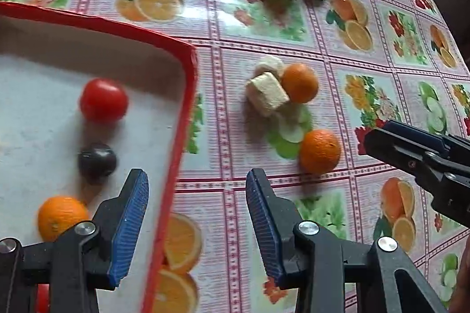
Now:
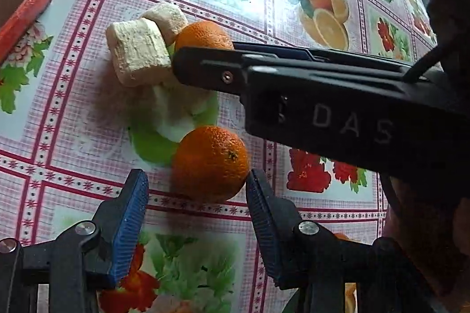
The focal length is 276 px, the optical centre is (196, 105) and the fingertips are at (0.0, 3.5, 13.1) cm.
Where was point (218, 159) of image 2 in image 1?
[324, 149]
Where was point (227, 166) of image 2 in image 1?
[330, 151]
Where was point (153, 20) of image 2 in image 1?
[269, 71]
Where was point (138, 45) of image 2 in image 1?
[271, 92]
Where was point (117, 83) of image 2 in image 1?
[257, 116]
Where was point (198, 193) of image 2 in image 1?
[316, 170]
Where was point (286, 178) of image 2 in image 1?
[357, 148]
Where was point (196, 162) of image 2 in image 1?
[312, 154]
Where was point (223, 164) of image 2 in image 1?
[327, 151]
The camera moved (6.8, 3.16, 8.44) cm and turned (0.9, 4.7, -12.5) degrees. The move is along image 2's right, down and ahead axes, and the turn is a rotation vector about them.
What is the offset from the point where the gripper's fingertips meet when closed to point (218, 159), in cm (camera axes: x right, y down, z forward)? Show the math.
Same point in image 1: (324, 149)
Lens distortion: too large to triangulate
Depth: about 12.0 cm
Right of the camera = (x - centre x) * depth / focal length = (218 - 196) * 12.0 / 276 = 1.0 cm
Down from the camera = (y - centre y) * depth / focal length = (159 - 105) * 12.0 / 276 = 2.3 cm
Offset = (right, down, depth) - fingertips = (1.0, 2.3, 12.0) - (0.0, 3.5, 13.1) = (1.0, -1.2, -1.1) cm
Between the fingers? maybe
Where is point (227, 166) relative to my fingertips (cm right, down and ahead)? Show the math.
Same point in image 1: (330, 151)
Lens distortion: too large to triangulate
Depth: about 12.0 cm
Right of the camera = (x - centre x) * depth / focal length = (227 - 196) * 12.0 / 276 = 1.3 cm
Down from the camera = (y - centre y) * depth / focal length = (166 - 105) * 12.0 / 276 = 2.7 cm
Offset = (right, down, depth) - fingertips = (1.3, 2.7, 12.0) - (0.0, 3.5, 13.1) = (1.3, -0.8, -1.1) cm
Between the fingers? maybe
